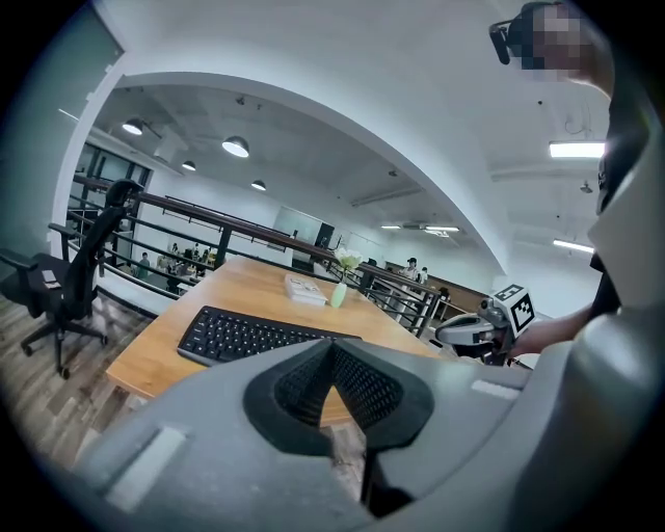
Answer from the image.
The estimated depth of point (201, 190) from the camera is 444.8 cm.
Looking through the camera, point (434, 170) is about 150.6 cm away.
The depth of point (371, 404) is 6.5 cm.
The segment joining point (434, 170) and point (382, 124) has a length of 83.5 cm.
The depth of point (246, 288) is 59.2 cm.
